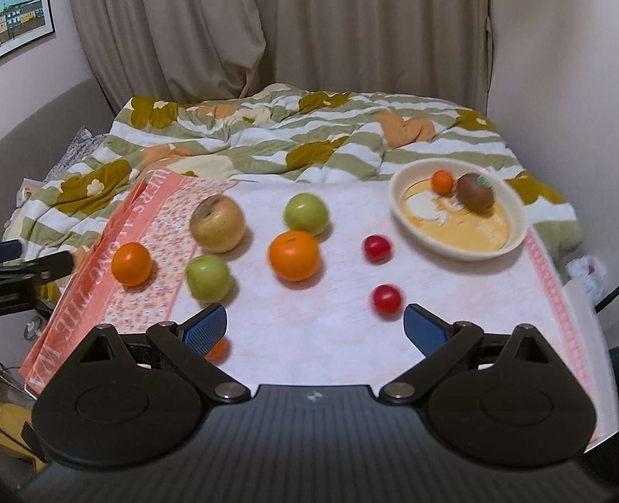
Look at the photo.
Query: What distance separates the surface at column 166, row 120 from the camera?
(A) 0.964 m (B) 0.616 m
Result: A
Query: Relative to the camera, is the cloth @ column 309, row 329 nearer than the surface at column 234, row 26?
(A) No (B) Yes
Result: B
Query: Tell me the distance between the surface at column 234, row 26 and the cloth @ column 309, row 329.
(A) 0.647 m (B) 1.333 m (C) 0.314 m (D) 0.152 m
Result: B
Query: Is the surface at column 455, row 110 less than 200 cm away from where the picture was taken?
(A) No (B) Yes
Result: B
